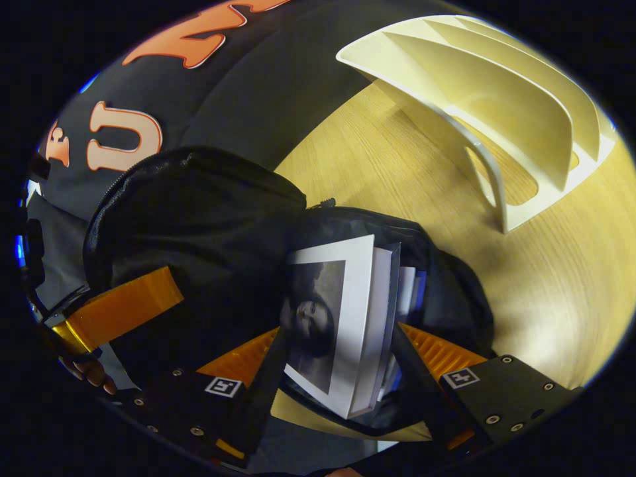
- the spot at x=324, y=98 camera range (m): 0.44
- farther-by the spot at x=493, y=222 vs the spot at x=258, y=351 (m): 0.07
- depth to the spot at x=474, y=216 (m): 0.19
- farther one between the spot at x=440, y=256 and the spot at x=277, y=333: spot at x=440, y=256
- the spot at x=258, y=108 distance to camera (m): 0.43
